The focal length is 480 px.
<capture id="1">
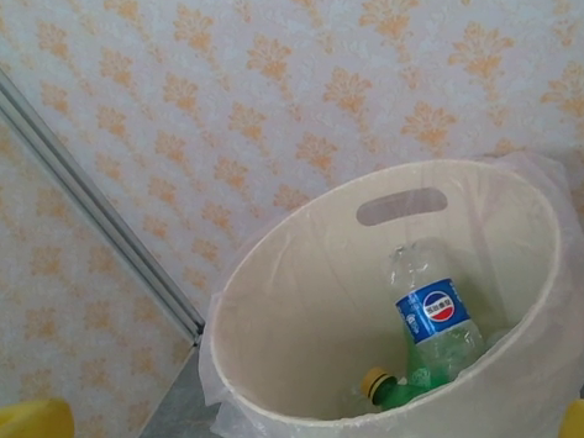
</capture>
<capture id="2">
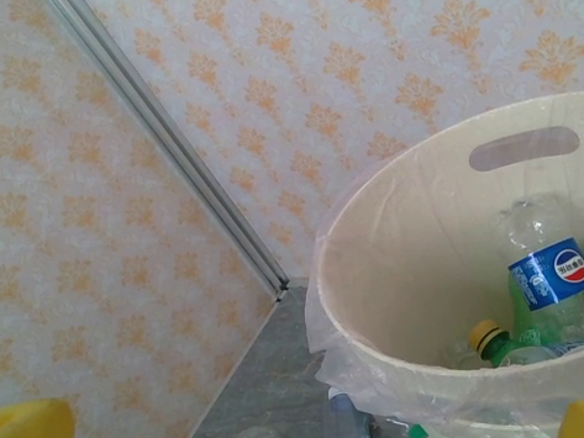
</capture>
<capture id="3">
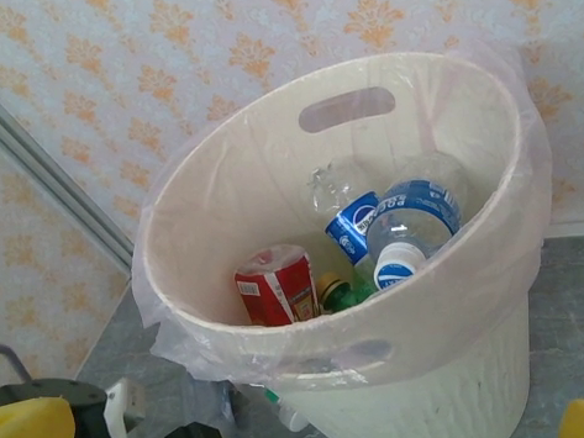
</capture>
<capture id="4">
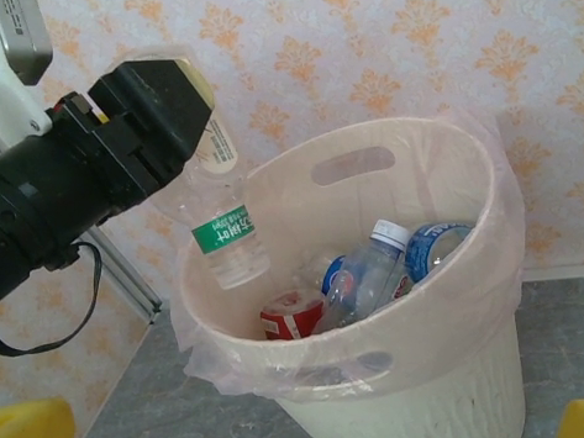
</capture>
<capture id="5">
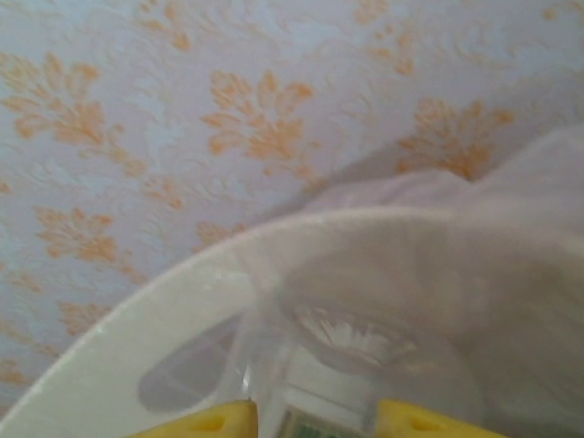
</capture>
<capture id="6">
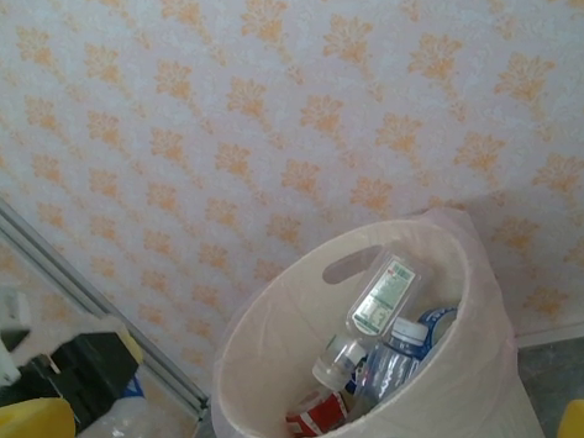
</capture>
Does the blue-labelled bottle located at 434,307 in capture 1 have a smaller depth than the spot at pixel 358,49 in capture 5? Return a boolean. false
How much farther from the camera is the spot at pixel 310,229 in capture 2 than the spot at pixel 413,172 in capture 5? 22.8 inches
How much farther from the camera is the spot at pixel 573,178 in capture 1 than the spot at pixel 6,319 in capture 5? 4.5 inches
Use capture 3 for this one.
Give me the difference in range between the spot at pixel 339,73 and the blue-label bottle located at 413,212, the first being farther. 3.7 inches
